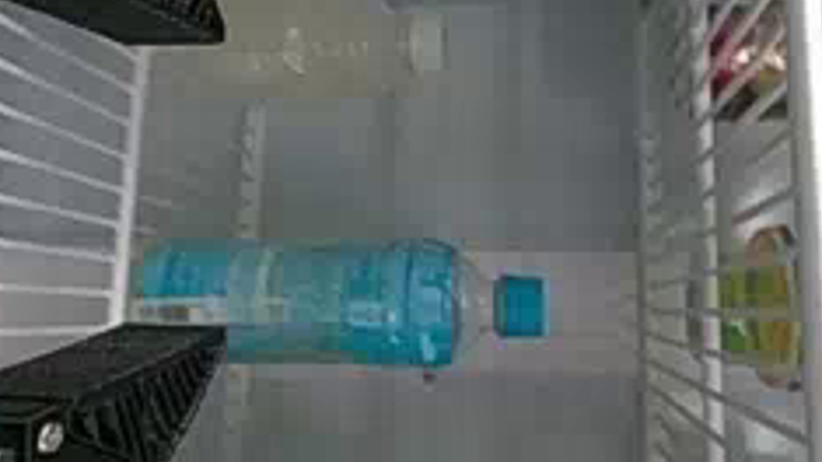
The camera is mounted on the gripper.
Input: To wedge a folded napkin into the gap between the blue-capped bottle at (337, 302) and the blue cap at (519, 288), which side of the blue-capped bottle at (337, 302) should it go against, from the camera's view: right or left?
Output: Right.
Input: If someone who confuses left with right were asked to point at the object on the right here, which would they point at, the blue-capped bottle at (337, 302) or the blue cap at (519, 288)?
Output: The blue-capped bottle.
